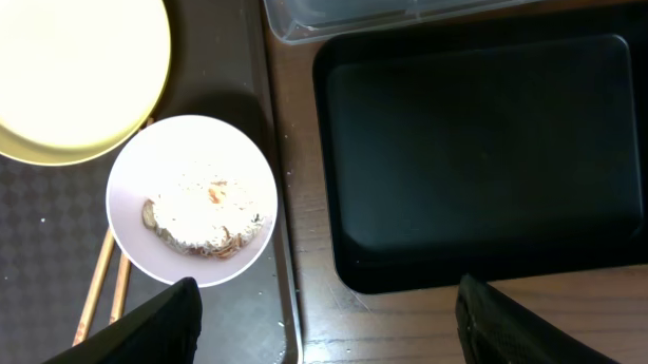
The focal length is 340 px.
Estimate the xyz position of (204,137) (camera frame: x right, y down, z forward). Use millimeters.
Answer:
(-89, -33, 254)

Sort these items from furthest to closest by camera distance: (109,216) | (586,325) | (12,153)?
(586,325) > (12,153) > (109,216)

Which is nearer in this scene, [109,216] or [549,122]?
[109,216]

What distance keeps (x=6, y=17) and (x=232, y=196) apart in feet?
0.772

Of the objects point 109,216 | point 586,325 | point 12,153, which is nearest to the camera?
point 109,216

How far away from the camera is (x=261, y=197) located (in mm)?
272

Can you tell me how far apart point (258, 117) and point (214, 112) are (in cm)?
3.6

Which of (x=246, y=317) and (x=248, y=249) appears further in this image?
(x=246, y=317)

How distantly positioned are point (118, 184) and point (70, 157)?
66 millimetres

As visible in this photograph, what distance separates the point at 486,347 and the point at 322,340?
0.236 metres

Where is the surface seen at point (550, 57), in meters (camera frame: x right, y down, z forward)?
(0.186, -0.102, 0.280)

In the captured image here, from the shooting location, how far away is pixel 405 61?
28.0 cm

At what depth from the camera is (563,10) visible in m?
0.271

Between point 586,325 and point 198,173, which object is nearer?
point 198,173

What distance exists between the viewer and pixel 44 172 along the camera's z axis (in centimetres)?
28.3

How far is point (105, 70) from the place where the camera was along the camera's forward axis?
0.277m

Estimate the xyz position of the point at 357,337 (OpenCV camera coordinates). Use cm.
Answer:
(2.8, 13.3, 29.2)

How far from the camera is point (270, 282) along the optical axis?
28.7 cm

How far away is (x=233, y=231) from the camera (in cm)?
27.2

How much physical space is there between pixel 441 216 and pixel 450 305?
77mm

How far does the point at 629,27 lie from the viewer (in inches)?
10.38

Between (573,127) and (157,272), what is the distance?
346 mm

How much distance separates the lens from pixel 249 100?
0.281 m
